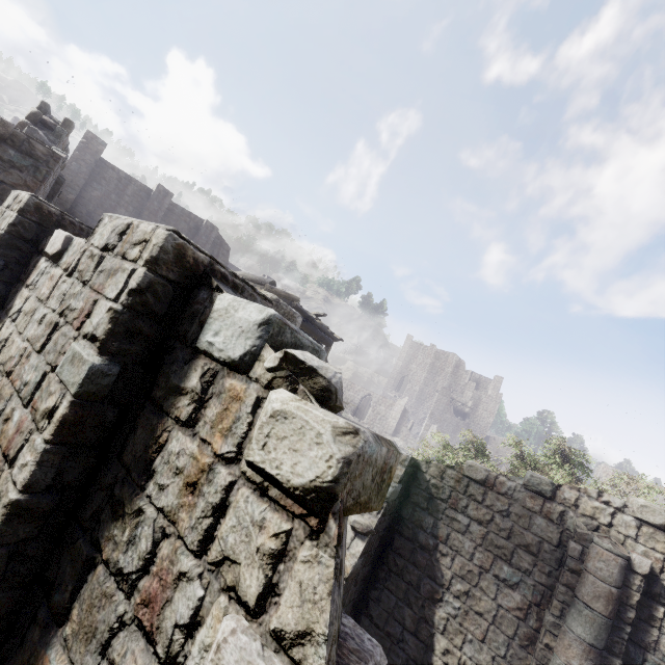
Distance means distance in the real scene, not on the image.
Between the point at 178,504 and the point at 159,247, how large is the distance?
1.74 meters

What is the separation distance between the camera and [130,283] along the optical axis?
7.92 ft

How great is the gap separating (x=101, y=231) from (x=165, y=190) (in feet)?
89.9

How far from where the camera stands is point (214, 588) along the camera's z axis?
169 centimetres

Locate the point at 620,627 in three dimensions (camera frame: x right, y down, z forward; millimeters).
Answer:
(6030, 6160, 6953)

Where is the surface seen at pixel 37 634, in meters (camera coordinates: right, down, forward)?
(-1.90, 1.95, 2.15)

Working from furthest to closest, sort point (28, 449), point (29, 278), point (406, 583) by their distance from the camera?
point (406, 583)
point (29, 278)
point (28, 449)

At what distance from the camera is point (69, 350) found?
7.99 feet

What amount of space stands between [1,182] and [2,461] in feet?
24.3

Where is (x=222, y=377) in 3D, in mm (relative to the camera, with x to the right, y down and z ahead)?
(-723, 298, 2193)

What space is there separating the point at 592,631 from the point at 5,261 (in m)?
12.7

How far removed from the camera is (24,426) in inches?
94.2

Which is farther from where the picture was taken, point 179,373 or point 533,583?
point 533,583

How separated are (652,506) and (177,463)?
33.8ft

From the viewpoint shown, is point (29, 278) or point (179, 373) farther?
point (29, 278)

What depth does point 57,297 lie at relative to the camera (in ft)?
9.68

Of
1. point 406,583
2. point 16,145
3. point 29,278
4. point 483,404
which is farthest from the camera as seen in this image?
point 483,404

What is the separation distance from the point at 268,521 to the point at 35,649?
76.0 inches

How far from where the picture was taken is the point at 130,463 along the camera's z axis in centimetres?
231

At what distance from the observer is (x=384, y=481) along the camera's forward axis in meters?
2.03

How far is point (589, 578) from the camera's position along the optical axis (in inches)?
286

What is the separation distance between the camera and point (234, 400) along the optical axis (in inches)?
81.7
